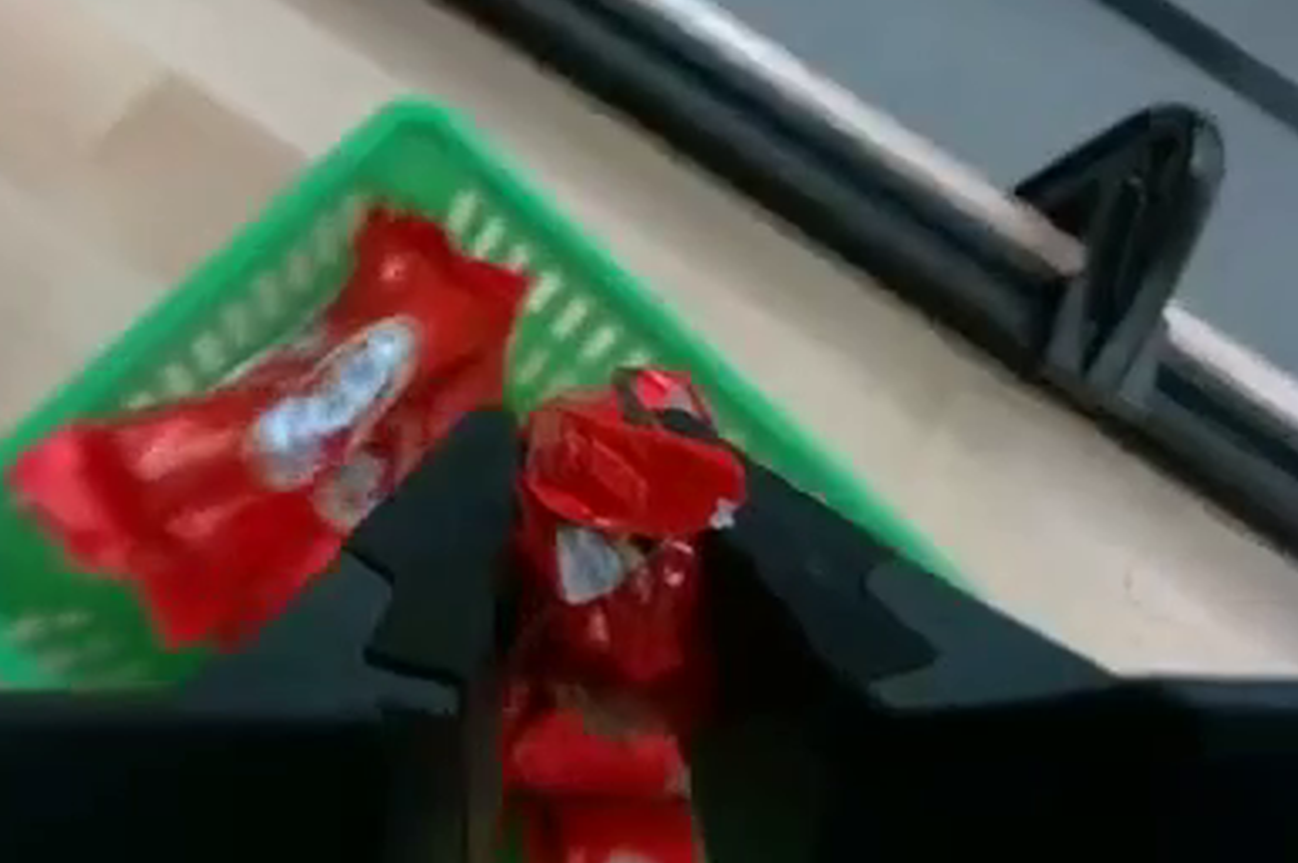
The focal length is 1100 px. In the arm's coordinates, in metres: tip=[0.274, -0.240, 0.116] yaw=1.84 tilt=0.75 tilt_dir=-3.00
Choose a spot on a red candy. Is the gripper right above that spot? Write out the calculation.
Red candy: pixel (601, 507)
Spot straight below the gripper: (479, 600)
Offset right in the image ≈ -0.005 m, after correcting for the viewing angle (in raw pixels, the point is right of the landing spot)
Offset up in the image ≈ -0.008 m, after correcting for the viewing angle (in raw pixels, the point is above the landing spot)
Image right, in the arm's axes = (cos(yaw), sin(yaw)) = (cos(1.84), sin(1.84)) = (-0.266, 0.964)
Image up, in the arm's axes = (-sin(yaw), cos(yaw)) = (-0.964, -0.266)
Move = offset right × image right + offset up × image up = -0.005 × (-0.266, 0.964) + (-0.008) × (-0.964, -0.266) = (0.009, -0.003) m
Goal = tip + move = (0.274, -0.240) + (0.009, -0.003) = (0.283, -0.243) m
Length of the move = √(0.009² + (-0.003)²) = 0.009 m
Lined up (within 0.02 m)? 0.009 < 0.02, so yes
